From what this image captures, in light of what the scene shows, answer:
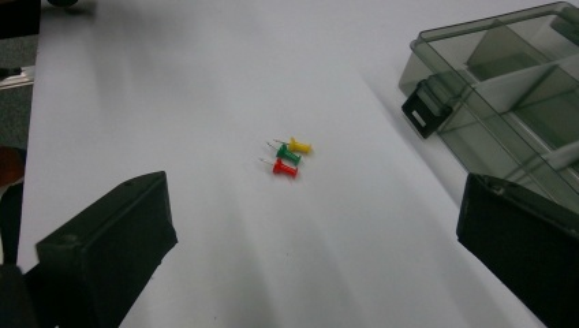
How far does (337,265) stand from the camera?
0.144 m

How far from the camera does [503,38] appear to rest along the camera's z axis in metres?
0.193

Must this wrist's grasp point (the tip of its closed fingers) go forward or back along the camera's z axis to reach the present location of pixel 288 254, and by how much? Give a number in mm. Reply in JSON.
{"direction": "forward", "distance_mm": 34}

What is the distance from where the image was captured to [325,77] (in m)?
0.216

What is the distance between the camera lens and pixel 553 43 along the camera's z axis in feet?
0.731

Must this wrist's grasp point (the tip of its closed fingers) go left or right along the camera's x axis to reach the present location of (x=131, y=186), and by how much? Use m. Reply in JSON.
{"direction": "left", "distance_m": 0.050}

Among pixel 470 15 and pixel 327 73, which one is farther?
pixel 470 15

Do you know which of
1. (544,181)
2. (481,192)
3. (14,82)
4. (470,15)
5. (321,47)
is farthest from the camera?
(14,82)

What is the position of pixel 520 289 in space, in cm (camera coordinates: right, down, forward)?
(5.6, 3.0, 7.1)

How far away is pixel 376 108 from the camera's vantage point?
0.202 metres

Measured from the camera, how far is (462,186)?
17.2 centimetres

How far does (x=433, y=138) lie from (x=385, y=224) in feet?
0.236

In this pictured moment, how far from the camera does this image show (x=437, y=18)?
0.877 ft

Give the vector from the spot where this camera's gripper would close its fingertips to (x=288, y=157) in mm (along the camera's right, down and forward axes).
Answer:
(-9, -12, 61)

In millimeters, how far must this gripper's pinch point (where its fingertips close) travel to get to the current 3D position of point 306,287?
56

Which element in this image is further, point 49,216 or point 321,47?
point 321,47

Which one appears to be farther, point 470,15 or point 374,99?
point 470,15

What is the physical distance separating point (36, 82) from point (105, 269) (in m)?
0.207

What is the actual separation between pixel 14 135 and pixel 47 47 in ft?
3.157

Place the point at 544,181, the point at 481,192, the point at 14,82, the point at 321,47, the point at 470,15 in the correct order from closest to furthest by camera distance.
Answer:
the point at 481,192, the point at 544,181, the point at 321,47, the point at 470,15, the point at 14,82

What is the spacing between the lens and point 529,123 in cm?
19.5

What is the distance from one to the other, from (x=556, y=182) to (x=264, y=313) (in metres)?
0.141

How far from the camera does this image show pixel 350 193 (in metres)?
0.166

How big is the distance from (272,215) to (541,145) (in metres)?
0.178

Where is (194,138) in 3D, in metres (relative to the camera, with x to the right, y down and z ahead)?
(-0.057, -0.016, 0.181)

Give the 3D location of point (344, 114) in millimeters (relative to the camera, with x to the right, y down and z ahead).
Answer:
(38, -34, 198)

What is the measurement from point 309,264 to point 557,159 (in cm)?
13.4
